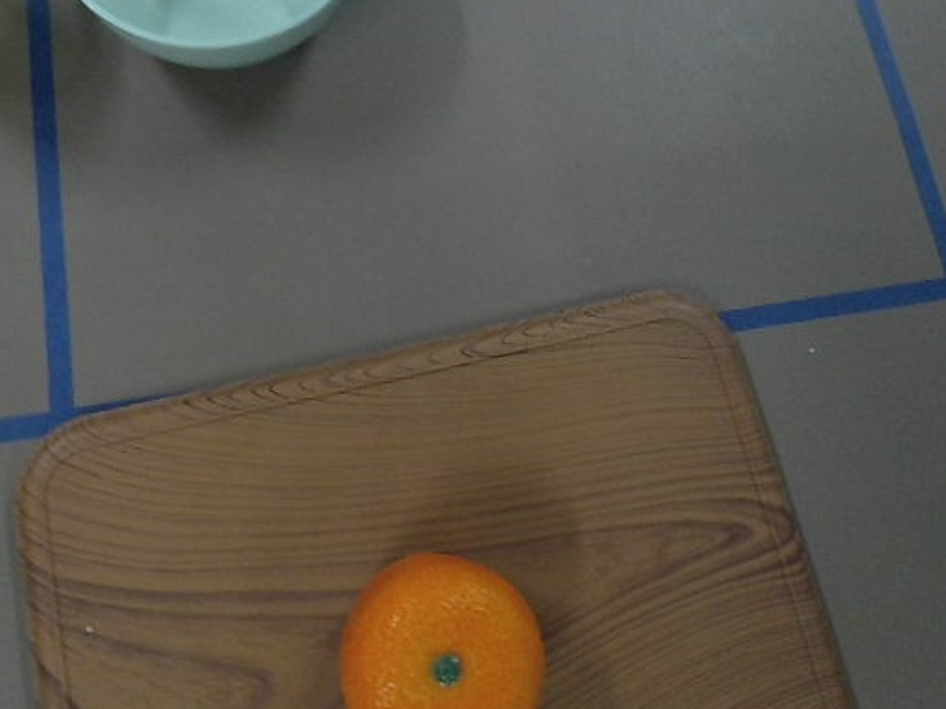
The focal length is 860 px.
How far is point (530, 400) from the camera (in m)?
0.359
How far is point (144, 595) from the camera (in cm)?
32.8
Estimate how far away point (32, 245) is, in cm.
37.4
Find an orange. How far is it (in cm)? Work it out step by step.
Location: (440, 643)
Edge pixels: (345, 635), (540, 635)
Span in the image = 540 − 345 = 195 px
Physical span ≈ 6.7 cm
Distance = focal length × physical span ÷ span in the image = 860 × 6.7 ÷ 195 = 29.5 cm
